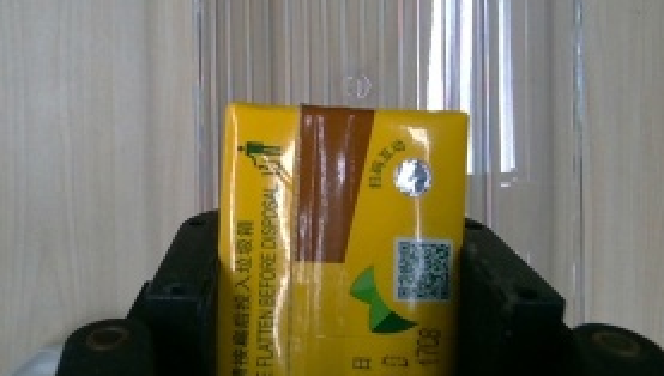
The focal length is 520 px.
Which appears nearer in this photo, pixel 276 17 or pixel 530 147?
pixel 276 17

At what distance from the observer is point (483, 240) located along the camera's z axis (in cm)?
7.9

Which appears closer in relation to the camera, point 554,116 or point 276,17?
point 276,17

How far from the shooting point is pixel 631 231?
1.022 ft

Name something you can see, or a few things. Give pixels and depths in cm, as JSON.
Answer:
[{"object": "yellow drink carton", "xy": [339, 310], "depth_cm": 7.0}]

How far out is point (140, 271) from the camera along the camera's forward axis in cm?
26.5

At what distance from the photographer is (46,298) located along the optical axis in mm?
257

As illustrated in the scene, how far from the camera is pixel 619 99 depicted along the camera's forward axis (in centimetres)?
31.2

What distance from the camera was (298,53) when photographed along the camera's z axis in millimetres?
282

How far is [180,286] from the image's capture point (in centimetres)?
6.2

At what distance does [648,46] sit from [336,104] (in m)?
0.18

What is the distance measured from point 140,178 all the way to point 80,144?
0.117ft

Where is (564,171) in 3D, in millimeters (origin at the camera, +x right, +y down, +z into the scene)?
(128, -9, 304)

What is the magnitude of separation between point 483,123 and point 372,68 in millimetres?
68

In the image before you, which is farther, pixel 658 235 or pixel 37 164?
pixel 658 235

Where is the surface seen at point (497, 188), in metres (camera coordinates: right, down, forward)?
(0.090, 0.000, 0.297)

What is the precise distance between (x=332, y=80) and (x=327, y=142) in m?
0.22

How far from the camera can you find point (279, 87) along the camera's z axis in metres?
0.28
